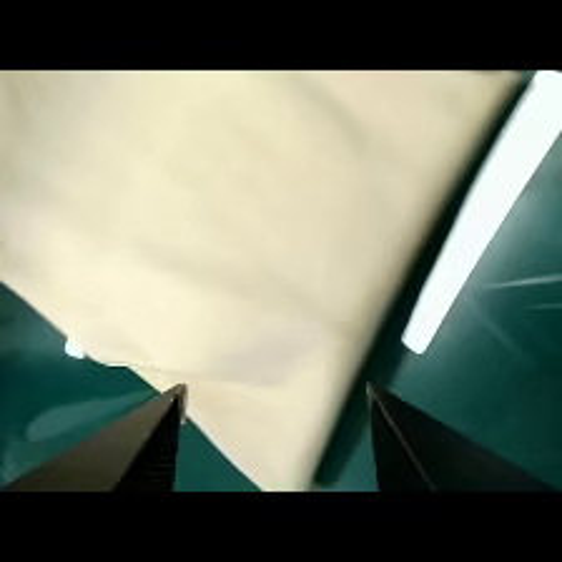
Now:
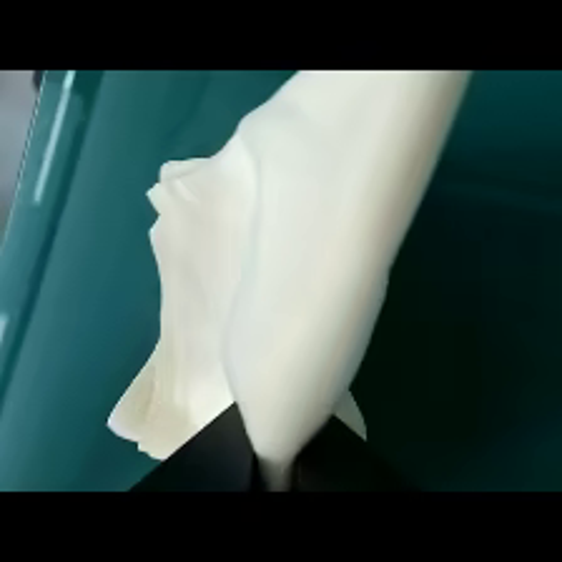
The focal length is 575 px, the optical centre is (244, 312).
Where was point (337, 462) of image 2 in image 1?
on the gripper
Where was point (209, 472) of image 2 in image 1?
on the gripper
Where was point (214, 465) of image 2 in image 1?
on the gripper
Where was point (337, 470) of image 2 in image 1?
on the gripper
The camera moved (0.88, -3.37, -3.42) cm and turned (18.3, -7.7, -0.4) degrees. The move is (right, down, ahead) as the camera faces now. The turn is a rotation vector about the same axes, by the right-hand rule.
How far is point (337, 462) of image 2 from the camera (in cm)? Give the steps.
Match in image 1: it moves with the camera, so can't triangulate
Depth by eye ≈ 11.6 cm
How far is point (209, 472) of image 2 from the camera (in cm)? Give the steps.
Match in image 1: it moves with the camera, so can't triangulate
Depth by eye ≈ 11.2 cm
